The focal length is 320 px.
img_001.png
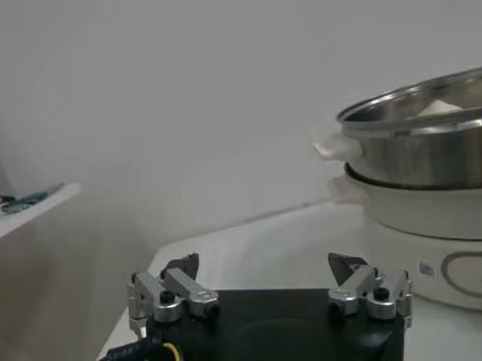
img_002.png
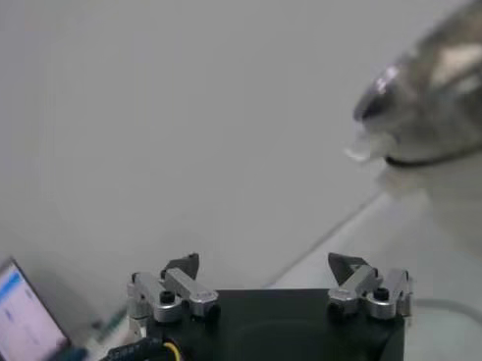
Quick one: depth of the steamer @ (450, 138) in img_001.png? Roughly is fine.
approximately 28 cm
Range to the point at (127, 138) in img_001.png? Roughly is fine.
approximately 72 cm
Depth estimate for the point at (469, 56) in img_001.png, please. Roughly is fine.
approximately 64 cm
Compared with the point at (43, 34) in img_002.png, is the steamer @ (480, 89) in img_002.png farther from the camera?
no
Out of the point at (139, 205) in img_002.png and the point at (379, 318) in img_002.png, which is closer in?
the point at (379, 318) in img_002.png
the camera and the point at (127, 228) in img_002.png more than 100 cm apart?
no
